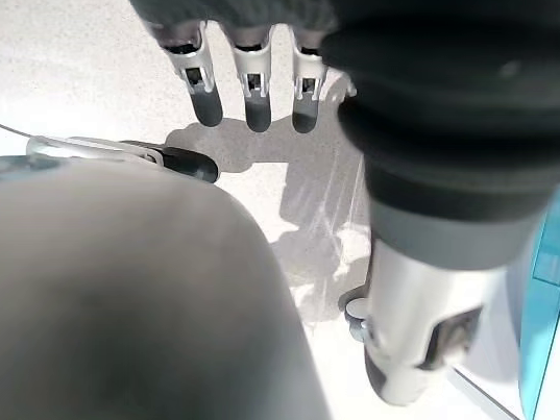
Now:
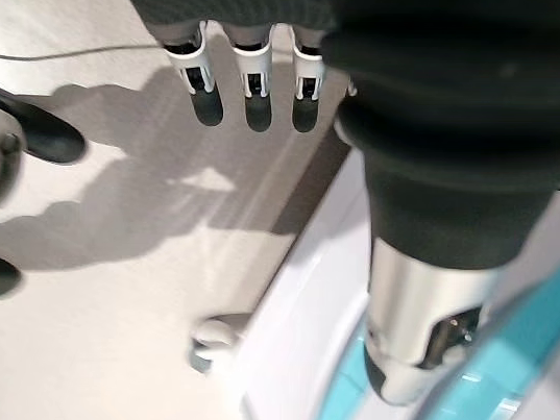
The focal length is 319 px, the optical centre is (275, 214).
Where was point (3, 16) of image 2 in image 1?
[144, 106]
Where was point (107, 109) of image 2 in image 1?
[232, 147]
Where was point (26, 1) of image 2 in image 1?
[155, 88]
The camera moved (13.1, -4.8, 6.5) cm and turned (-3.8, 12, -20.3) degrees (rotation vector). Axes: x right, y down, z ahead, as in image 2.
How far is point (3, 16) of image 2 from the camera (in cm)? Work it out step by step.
Same point in image 1: (144, 106)
Lens distortion: too large to triangulate
Depth ≈ 49.8 cm
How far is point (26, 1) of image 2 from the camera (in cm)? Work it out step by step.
Same point in image 1: (155, 88)
Lens distortion: too large to triangulate
Depth ≈ 50.2 cm
